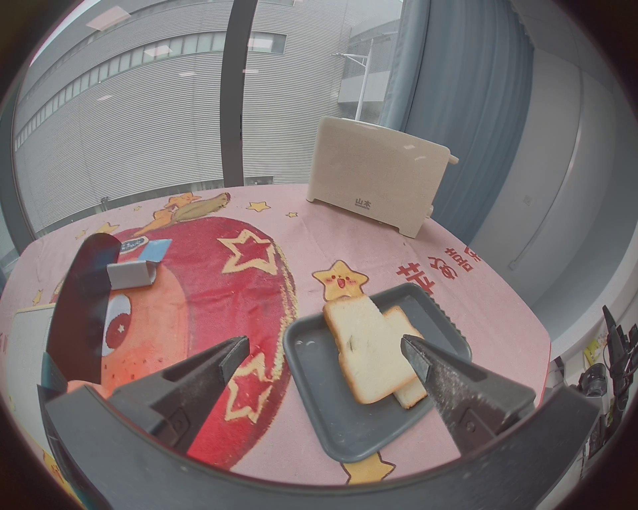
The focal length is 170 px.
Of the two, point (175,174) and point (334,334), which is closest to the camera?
point (334,334)

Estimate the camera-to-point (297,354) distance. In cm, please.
11.9 cm

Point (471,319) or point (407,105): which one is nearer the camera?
point (471,319)

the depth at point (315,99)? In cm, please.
57.1 cm

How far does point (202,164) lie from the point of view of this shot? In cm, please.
58.3 cm

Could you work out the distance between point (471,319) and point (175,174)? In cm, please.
94.8 cm

